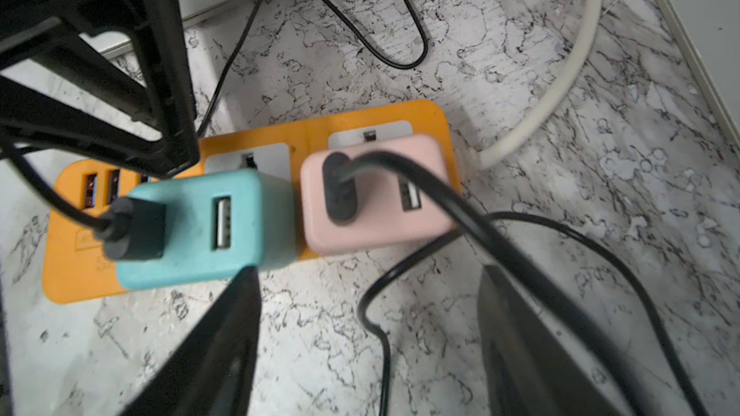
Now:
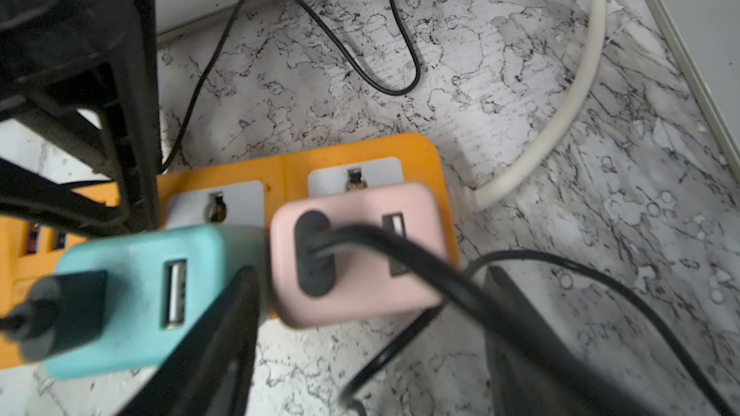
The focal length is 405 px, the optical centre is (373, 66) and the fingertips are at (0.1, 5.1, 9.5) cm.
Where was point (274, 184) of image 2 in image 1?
[298, 146]
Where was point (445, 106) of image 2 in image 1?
[451, 77]
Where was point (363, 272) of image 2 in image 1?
[380, 205]
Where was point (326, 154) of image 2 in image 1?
[343, 118]
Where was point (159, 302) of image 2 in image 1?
[209, 230]
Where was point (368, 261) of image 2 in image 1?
[385, 193]
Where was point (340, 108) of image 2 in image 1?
[354, 82]
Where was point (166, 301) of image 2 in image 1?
[214, 230]
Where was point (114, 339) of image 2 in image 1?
[173, 258]
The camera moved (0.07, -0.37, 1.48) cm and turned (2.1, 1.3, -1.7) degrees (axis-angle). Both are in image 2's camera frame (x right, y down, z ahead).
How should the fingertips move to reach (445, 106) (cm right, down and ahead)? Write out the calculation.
Match in image 1: (451, 77)
Lens distortion: small, but non-square pixels can throw off triangulation
Depth: about 18.6 cm
Right of the camera = (x - centre x) * depth / focal length = (445 - 373) * 18.6 / 405 = 3.3 cm
Down from the camera = (y - centre y) * depth / focal length = (106 - 66) * 18.6 / 405 = 1.8 cm
Offset = (right, down, depth) - fingertips = (3.3, 1.8, 18.6) - (0.1, 5.1, 9.5) = (3.2, -3.3, 9.1) cm
Would the fingertips close on that exact spot? no
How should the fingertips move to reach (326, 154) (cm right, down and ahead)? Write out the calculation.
Match in image 1: (343, 118)
Lens distortion: small, but non-square pixels can throw off triangulation
Depth: about 14.3 cm
Right of the camera: about -1.7 cm
Down from the camera: about 2.9 cm
Offset = (right, down, depth) - fingertips = (-1.7, 2.9, 14.3) - (0.1, 5.1, 9.5) = (-1.8, -2.2, 4.8) cm
Would the fingertips close on that exact spot? no
